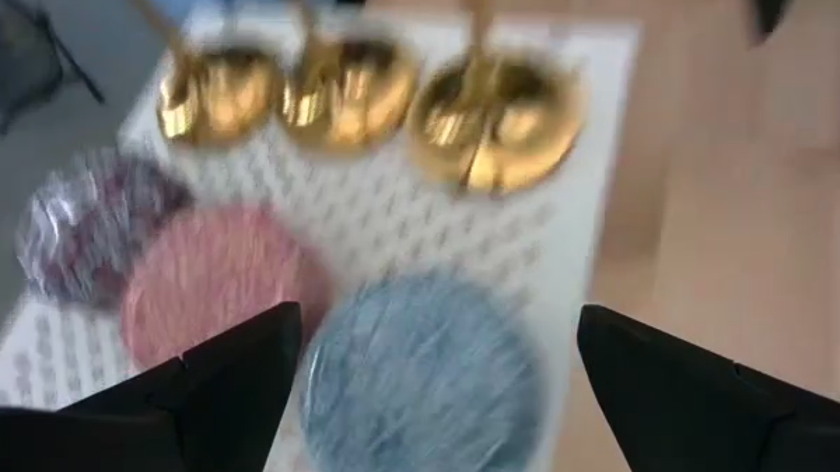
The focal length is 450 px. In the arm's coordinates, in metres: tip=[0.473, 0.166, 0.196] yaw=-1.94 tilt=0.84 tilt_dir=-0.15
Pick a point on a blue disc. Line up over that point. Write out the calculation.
Blue disc: pixel (420, 373)
Spot straight below the gripper: (441, 329)
Gap right in the image ≈ -0.006 m
Gap up in the image ≈ -0.010 m
Image right, in the arm's axes = (cos(yaw), sin(yaw)) = (cos(-1.94), sin(-1.94)) = (-0.361, -0.933)
Image up, in the arm's axes = (-sin(yaw), cos(yaw)) = (0.933, -0.361)
Move = gap right × image right + gap up × image up = -0.006 × (-0.361, -0.933) + (-0.010) × (0.933, -0.361) = (-0.007, 0.009) m
Target = tip + move = (0.473, 0.166) + (-0.007, 0.009) = (0.466, 0.175) m
Length of the move = √((-0.007)² + 0.009²) = 0.011 m
Already lined up (within 0.02 m)? 0.011 < 0.02, so yes
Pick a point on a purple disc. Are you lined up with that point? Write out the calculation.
Purple disc: pixel (91, 227)
Spot straight below the gripper: (441, 329)
Gap right in the image ≈ -0.119 m
Gap up in the image ≈ 0.043 m
Image right, in the arm's axes = (cos(yaw), sin(yaw)) = (cos(-1.94), sin(-1.94)) = (-0.361, -0.933)
Image up, in the arm's axes = (-sin(yaw), cos(yaw)) = (0.933, -0.361)
Move = gap right × image right + gap up × image up = -0.119 × (-0.361, -0.933) + 0.043 × (0.933, -0.361) = (0.083, 0.096) m
Target = tip + move = (0.473, 0.166) + (0.083, 0.096) = (0.556, 0.262) m
Length of the move = √(0.083² + 0.096²) = 0.127 m
Lined up (within 0.02 m)? 0.127 ≥ 0.02, so no
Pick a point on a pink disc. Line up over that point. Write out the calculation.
Pink disc: pixel (217, 273)
Spot straight below the gripper: (441, 329)
Gap right in the image ≈ -0.066 m
Gap up in the image ≈ 0.022 m
Image right, in the arm's axes = (cos(yaw), sin(yaw)) = (cos(-1.94), sin(-1.94)) = (-0.361, -0.933)
Image up, in the arm's axes = (-sin(yaw), cos(yaw)) = (0.933, -0.361)
Move = gap right × image right + gap up × image up = -0.066 × (-0.361, -0.933) + 0.022 × (0.933, -0.361) = (0.044, 0.054) m
Target = tip + move = (0.473, 0.166) + (0.044, 0.054) = (0.517, 0.220) m
Length of the move = √(0.044² + 0.054²) = 0.070 m
Already lined up (within 0.02 m)? 0.070 ≥ 0.02, so no
